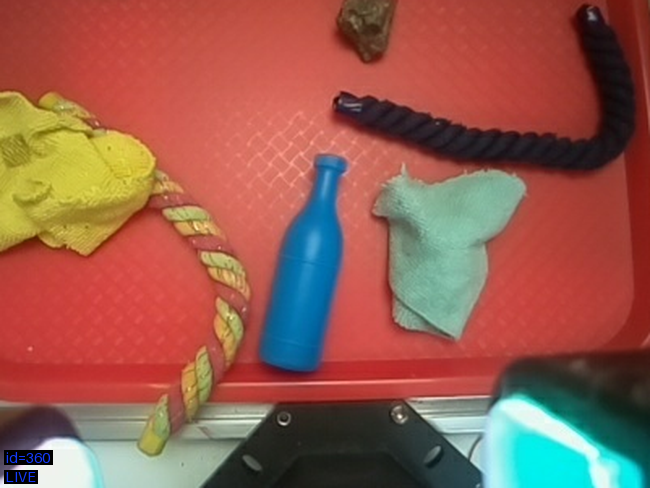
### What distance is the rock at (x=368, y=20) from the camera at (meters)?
0.303 meters

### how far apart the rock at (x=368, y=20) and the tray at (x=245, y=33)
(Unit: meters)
0.072 meters

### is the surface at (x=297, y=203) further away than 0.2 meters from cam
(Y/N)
Y

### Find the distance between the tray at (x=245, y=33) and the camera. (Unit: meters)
0.313 meters

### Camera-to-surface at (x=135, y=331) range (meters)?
0.294 meters

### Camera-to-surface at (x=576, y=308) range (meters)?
0.310 meters

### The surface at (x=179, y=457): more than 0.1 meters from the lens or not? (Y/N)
Y

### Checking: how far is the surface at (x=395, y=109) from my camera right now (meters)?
0.304 meters

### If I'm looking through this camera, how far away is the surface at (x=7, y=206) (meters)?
0.280 meters

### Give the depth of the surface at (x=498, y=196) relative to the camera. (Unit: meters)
0.294 meters

